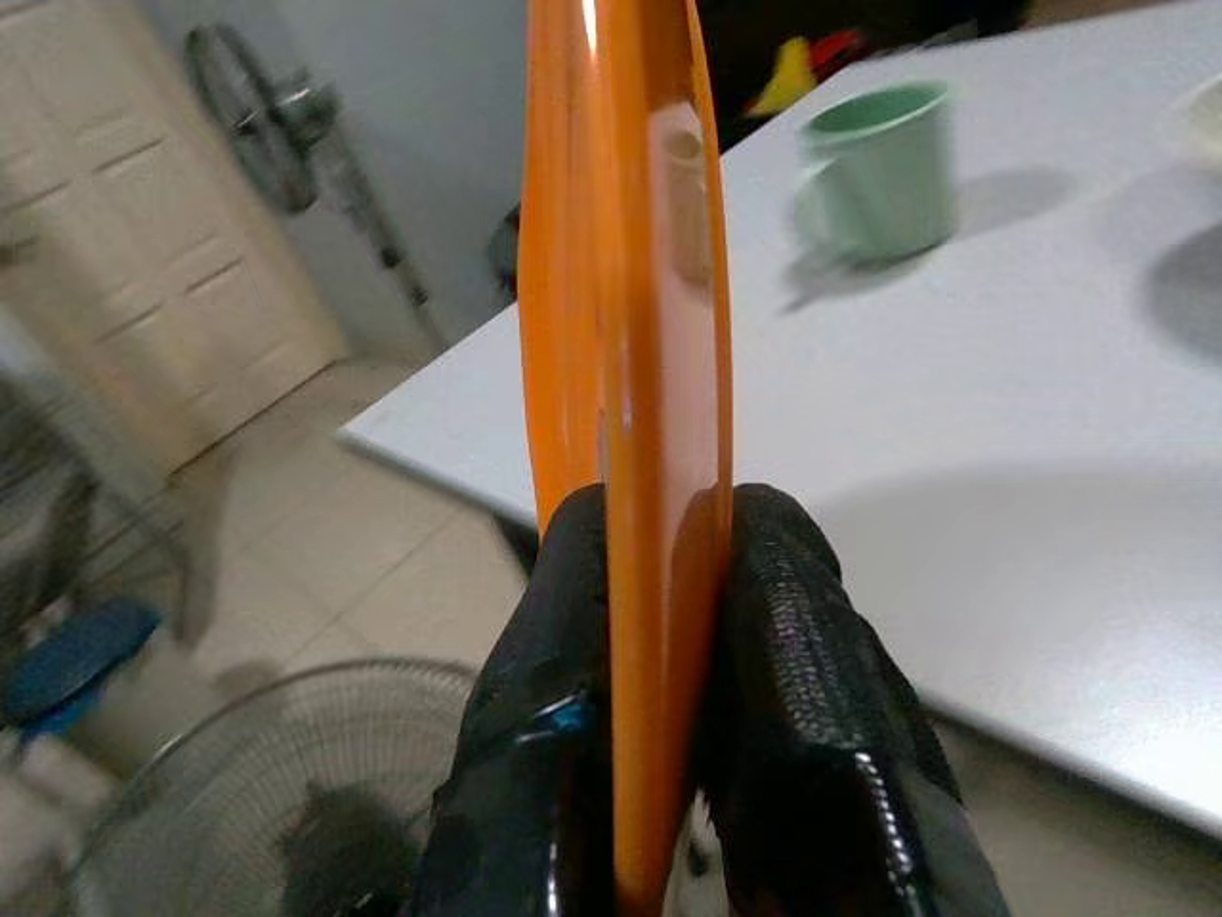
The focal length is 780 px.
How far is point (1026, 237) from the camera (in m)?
0.417
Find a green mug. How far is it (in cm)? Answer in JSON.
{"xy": [879, 167], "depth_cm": 41.1}
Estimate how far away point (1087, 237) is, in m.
0.396
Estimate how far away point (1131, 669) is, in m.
0.219
